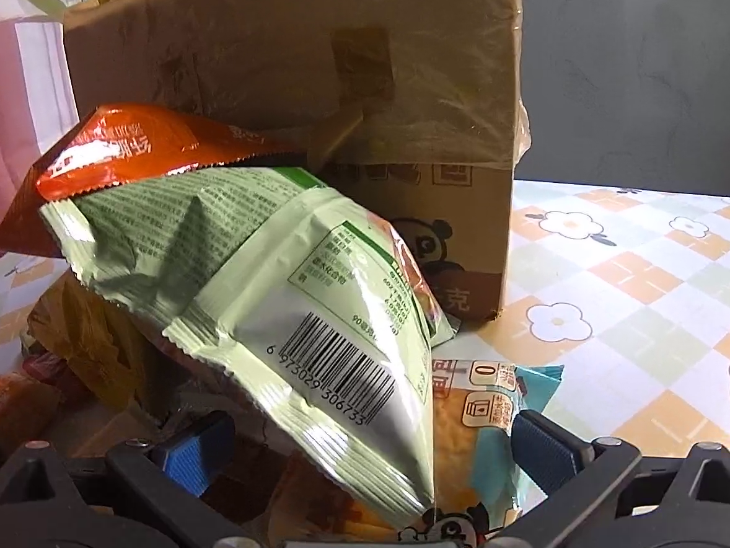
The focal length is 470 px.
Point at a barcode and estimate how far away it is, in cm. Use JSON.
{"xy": [331, 361], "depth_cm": 13.1}
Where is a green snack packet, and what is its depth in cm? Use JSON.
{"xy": [262, 271], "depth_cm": 13.6}
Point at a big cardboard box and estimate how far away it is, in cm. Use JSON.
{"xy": [379, 33], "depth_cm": 18.8}
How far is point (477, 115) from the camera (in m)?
0.20
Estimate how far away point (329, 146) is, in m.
0.20
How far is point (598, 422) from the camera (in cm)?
19.8
